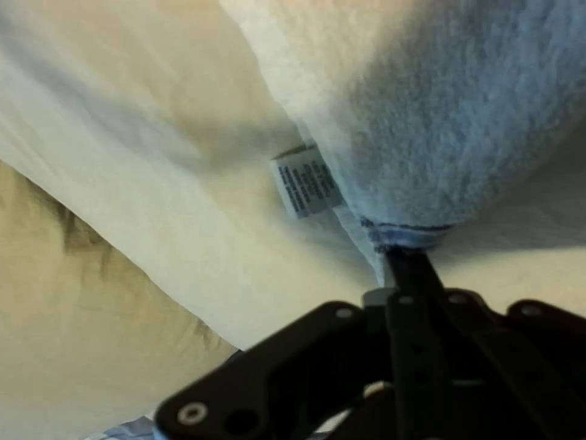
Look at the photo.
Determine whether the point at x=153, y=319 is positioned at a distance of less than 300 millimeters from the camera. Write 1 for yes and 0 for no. 0
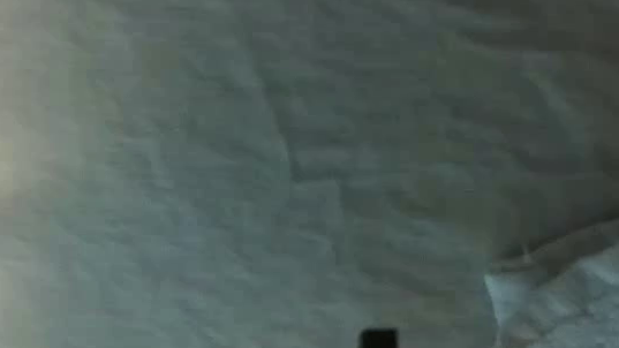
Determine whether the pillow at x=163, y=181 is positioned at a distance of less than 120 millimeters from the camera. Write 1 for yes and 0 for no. 0
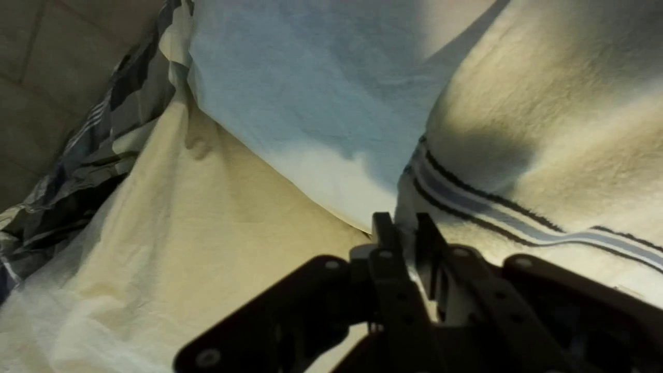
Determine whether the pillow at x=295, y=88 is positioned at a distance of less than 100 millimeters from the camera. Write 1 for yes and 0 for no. 0
